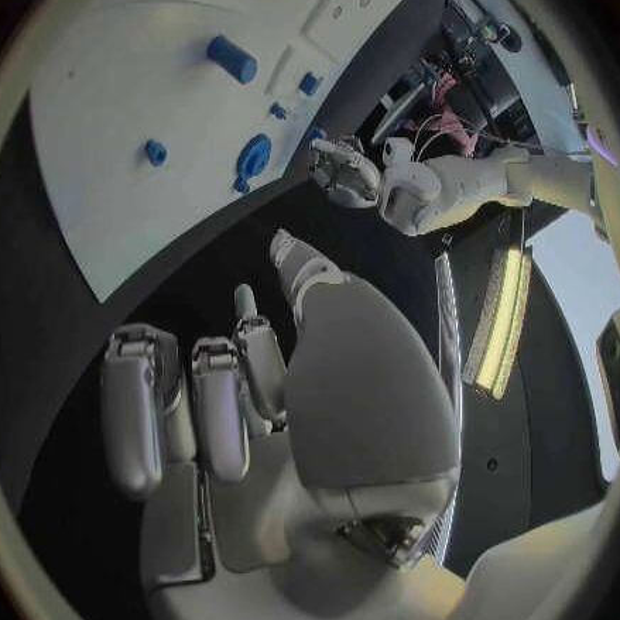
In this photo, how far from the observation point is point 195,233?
26.2 cm

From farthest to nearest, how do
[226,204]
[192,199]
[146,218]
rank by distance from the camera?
[226,204]
[192,199]
[146,218]

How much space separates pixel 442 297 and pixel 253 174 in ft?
8.188

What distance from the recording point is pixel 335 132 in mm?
445

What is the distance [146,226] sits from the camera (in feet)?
0.481

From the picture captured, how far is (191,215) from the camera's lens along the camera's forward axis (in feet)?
0.707

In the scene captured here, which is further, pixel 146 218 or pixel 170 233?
pixel 170 233

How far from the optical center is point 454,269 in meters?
2.165

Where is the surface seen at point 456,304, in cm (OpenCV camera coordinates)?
(170.4, -6.7, 184.9)

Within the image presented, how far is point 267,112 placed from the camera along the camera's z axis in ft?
0.623

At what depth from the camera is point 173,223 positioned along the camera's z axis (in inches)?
7.47

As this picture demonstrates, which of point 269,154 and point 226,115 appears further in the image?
point 269,154

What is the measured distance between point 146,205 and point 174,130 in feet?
0.211

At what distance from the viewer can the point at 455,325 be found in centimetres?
170.7

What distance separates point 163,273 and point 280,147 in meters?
0.260

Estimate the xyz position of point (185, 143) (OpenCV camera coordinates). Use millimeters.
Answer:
(-109, -121, 124)

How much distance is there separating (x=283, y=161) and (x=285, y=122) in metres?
0.108

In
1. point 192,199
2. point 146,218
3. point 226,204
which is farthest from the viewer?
point 226,204

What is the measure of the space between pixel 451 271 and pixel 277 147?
8.998 feet

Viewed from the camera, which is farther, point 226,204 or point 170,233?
point 226,204

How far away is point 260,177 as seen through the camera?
316mm

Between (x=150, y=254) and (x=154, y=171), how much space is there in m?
0.104

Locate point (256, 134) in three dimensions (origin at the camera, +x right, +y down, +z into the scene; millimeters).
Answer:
(-69, -188, 209)
